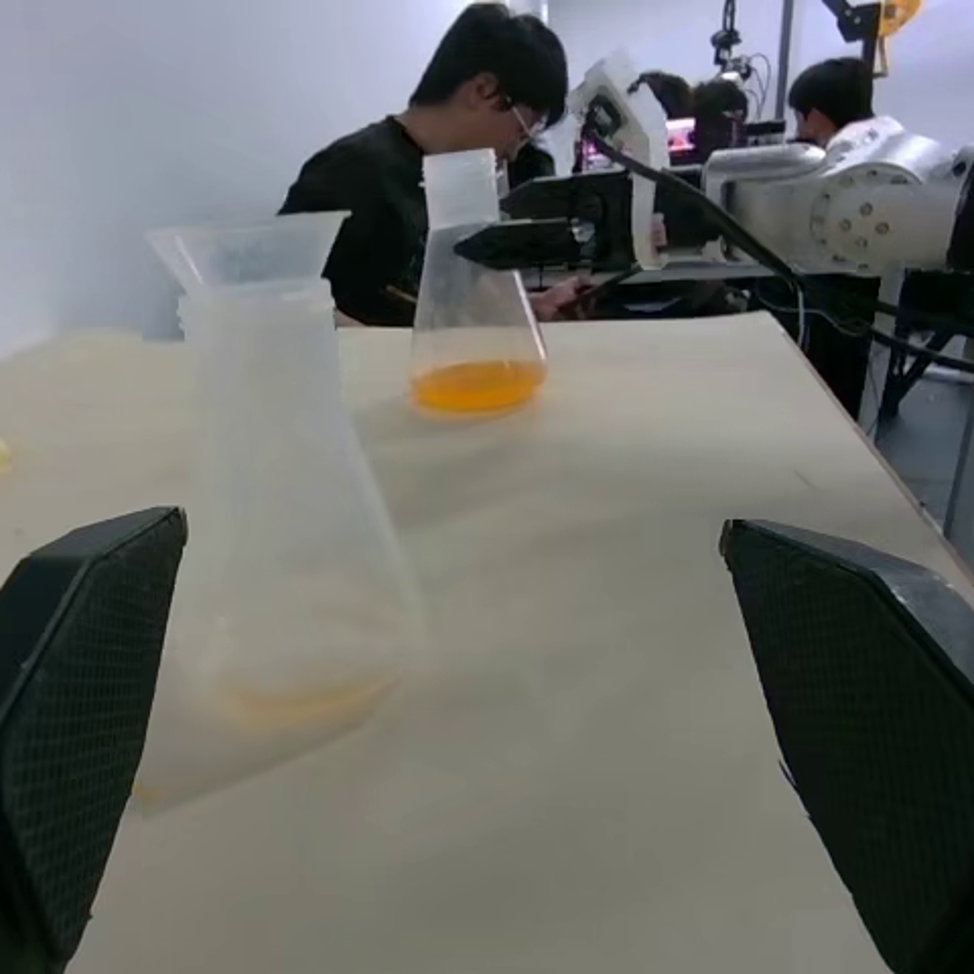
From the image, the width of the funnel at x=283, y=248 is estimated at 1.6 cm.
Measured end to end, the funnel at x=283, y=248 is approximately 4.6 cm.
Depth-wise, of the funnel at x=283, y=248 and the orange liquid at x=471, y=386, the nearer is the funnel.
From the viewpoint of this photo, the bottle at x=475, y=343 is 48.4 cm away.
